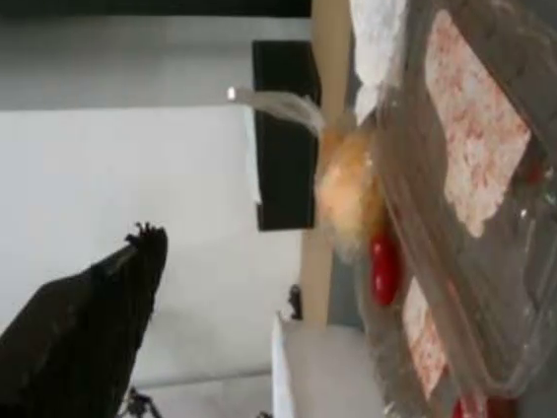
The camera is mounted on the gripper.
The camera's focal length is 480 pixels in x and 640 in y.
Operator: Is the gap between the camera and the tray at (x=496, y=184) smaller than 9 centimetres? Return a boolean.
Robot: false
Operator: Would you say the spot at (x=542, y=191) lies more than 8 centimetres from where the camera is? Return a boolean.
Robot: true
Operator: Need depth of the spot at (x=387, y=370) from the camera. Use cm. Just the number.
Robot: 33.1
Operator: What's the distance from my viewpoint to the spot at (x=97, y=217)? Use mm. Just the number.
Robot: 984
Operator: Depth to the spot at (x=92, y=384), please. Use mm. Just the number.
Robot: 96
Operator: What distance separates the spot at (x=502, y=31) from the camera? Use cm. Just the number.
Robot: 22.5
